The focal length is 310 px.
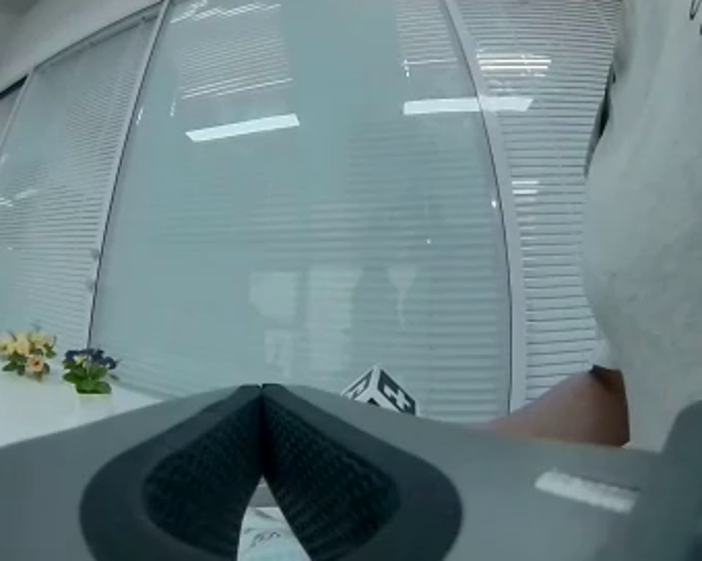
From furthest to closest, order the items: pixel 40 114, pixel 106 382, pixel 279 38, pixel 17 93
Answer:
pixel 17 93
pixel 40 114
pixel 279 38
pixel 106 382

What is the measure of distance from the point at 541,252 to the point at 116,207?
1.153 metres

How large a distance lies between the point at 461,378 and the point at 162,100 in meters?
1.182

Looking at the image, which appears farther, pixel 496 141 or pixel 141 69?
pixel 141 69

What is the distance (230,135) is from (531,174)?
776 millimetres

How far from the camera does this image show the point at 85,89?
0.874 metres

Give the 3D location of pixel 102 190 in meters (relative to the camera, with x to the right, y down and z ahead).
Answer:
(-0.809, -0.281, 0.779)

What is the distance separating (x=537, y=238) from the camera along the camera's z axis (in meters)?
0.662

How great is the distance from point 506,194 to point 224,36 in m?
1.020

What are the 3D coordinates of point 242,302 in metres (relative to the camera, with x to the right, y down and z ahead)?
(-0.251, 0.056, 0.704)

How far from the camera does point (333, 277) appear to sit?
693 mm

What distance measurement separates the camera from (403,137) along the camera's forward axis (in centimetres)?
71.3

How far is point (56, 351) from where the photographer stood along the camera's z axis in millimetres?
719

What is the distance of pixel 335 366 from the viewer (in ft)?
2.205

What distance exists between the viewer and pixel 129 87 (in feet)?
2.738

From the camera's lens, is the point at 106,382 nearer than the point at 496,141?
Yes

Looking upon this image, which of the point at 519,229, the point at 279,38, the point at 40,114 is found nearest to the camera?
the point at 519,229

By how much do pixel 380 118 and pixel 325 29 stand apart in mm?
388

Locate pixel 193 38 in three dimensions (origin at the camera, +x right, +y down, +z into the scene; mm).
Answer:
(-539, -896, 828)

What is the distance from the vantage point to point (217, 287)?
0.713 m

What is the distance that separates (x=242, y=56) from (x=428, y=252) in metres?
0.823

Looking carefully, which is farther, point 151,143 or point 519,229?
point 151,143

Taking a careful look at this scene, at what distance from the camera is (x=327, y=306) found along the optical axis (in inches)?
27.04
